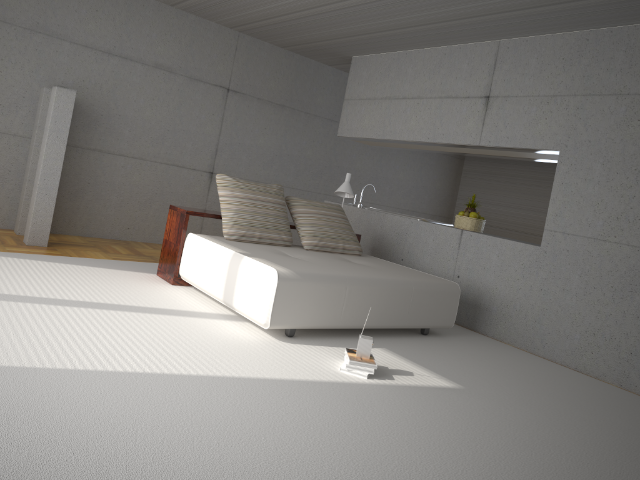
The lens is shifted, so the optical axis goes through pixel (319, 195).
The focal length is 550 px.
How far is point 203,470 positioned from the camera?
2.12 m

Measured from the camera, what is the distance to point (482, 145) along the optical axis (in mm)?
6090

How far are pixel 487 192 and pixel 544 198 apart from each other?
1194 mm

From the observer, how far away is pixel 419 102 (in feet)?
22.6

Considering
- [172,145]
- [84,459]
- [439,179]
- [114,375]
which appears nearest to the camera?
[84,459]

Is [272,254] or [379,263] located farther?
[379,263]

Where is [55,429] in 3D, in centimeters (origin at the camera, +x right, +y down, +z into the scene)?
(-105, 93, 221)

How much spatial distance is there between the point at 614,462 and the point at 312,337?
7.06 feet

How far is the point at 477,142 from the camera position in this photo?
6.12 m

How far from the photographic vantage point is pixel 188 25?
7.44 metres

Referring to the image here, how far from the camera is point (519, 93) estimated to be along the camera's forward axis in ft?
19.0

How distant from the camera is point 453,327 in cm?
576

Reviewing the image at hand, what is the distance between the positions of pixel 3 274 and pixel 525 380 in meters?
4.19

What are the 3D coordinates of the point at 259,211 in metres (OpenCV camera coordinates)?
(-0.59, 0.15, 5.37)

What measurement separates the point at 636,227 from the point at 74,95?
5552 millimetres

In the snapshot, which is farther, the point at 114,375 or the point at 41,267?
the point at 41,267

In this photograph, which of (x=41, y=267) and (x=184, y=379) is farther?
(x=41, y=267)

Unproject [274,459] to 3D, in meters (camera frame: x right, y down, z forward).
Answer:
(-0.19, 1.10, 2.31)

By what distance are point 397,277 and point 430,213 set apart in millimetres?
6170

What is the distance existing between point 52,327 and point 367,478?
216 cm

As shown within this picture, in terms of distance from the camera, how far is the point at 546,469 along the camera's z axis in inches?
108

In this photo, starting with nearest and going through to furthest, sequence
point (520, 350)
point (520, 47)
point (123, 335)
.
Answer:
point (123, 335), point (520, 350), point (520, 47)

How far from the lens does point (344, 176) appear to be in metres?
9.41
